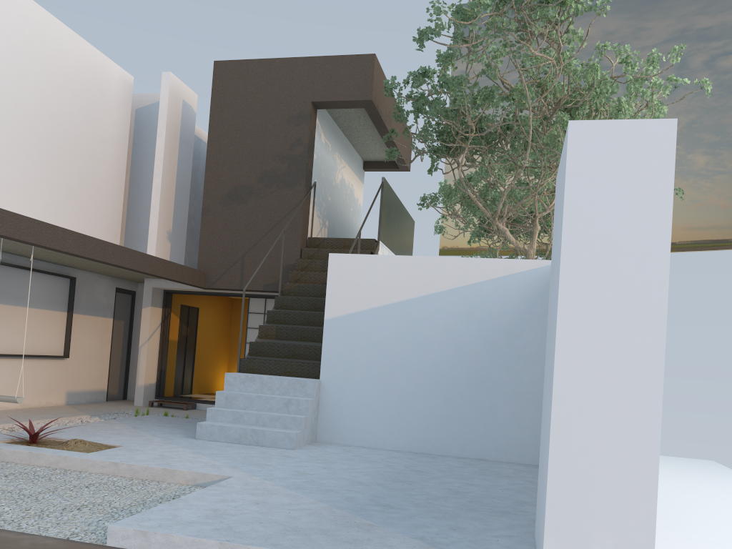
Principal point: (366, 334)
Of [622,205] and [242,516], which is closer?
[622,205]

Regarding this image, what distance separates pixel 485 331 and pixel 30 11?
7.77 meters

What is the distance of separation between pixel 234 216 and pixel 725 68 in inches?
616

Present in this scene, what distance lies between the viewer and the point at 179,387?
39.1 ft

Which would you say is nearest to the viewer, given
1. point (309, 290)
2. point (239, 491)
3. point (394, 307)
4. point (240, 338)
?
point (239, 491)

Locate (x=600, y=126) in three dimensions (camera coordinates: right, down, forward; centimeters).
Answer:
(112, -100, 302)

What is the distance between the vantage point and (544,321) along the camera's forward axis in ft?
22.7

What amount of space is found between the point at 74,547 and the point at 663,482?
9.49 metres

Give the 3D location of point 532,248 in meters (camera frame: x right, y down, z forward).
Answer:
(2.38, -1.22, 9.01)

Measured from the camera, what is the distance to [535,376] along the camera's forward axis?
6.91m

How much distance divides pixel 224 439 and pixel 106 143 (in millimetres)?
6435

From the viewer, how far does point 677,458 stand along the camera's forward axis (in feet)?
47.2

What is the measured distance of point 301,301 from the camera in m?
8.82

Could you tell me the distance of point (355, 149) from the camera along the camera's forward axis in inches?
497

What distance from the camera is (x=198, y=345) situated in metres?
12.5

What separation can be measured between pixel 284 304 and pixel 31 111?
4.57 m

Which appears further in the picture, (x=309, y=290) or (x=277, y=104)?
(x=277, y=104)

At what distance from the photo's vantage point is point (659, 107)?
7343 mm

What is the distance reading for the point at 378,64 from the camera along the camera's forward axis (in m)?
10.0

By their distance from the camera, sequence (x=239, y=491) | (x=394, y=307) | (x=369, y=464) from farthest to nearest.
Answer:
(x=394, y=307) > (x=369, y=464) > (x=239, y=491)

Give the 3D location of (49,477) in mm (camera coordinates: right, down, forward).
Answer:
(-2556, 1155, 5099)

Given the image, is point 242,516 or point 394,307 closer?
point 242,516

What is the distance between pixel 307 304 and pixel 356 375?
1.83 meters
